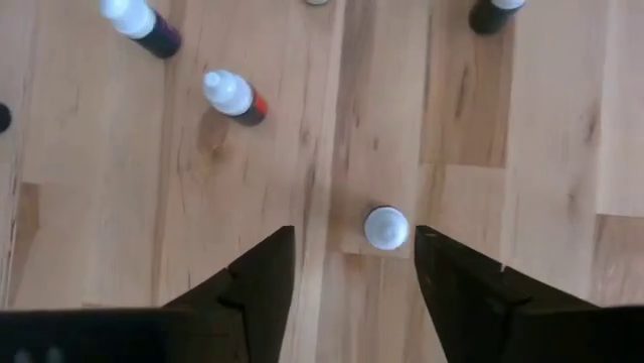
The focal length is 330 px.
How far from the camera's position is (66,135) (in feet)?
0.60

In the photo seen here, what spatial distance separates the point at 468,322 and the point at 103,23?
228 millimetres

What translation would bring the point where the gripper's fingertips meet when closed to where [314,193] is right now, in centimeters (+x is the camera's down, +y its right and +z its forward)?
(-1.3, -1.7, 6.1)

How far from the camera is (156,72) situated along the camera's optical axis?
0.18m

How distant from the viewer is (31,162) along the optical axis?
18.3 centimetres

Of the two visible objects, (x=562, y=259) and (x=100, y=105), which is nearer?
(x=562, y=259)

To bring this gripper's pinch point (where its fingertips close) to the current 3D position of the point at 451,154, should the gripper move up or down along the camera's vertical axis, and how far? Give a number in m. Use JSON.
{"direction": "up", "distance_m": 0.032}

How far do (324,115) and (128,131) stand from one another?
0.11 m

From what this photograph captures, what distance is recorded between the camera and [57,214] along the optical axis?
18.1cm

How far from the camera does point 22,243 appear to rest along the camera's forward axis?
181 millimetres

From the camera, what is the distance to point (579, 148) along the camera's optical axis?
0.528ft

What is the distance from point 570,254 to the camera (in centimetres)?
15.9

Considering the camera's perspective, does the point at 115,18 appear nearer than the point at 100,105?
Yes

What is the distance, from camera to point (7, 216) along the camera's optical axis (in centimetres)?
18.3

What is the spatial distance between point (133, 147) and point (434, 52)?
0.557 ft

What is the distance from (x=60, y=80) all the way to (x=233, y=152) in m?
0.11

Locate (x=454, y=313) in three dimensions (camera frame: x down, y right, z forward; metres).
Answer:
(0.032, 0.031, 0.079)

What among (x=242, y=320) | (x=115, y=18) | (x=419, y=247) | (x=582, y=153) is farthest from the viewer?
(x=582, y=153)

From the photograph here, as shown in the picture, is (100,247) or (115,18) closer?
(115,18)

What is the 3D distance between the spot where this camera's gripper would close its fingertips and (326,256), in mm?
64

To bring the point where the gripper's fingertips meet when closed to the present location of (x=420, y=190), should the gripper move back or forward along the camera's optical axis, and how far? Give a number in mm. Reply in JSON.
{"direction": "forward", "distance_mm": 57}

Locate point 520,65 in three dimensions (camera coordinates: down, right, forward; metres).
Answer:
(-0.060, 0.098, 0.165)

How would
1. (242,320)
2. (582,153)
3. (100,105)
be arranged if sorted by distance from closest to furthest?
(242,320)
(582,153)
(100,105)

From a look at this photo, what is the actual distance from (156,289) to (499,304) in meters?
0.17

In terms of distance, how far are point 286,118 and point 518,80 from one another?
0.396 ft

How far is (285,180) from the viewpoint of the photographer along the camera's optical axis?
0.563ft

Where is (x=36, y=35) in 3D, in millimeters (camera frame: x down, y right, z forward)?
(-84, -167, 186)
